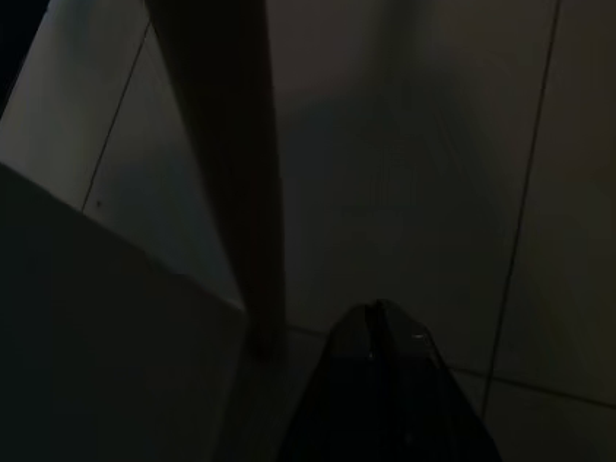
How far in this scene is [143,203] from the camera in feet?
2.77

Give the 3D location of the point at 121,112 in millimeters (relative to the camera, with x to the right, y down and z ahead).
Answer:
(-281, -178, 899)

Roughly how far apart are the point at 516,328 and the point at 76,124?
699mm

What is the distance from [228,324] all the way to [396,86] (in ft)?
1.44

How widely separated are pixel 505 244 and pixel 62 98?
0.70 m

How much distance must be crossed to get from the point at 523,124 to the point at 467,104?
0.08m

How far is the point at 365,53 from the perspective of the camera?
87.7 cm

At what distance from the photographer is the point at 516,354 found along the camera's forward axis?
2.260 feet

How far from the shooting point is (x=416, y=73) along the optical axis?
2.792ft

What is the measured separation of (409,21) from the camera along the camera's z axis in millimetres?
879

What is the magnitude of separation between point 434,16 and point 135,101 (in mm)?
468

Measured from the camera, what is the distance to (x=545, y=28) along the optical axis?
2.744 ft

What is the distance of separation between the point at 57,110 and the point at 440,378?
95.7cm

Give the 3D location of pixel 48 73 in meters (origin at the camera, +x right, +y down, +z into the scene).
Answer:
(-0.412, -0.250, 0.947)

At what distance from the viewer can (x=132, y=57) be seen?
0.93m

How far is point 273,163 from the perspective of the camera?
0.35m

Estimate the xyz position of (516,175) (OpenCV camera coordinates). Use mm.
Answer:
(277, -74, 772)

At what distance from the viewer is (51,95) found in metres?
0.93
